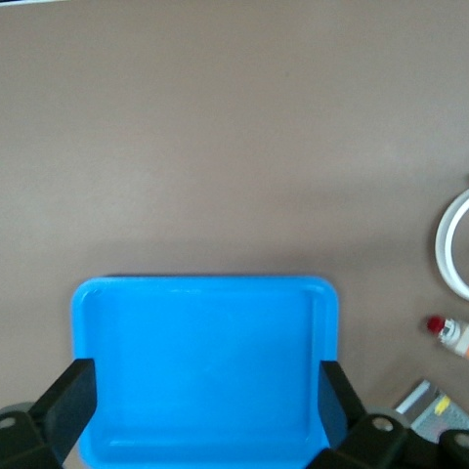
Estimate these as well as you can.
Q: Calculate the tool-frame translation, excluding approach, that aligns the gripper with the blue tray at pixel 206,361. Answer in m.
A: Move 0.023 m to the left and 0.132 m down.
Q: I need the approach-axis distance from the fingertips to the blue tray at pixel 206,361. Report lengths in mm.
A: Still 334 mm.
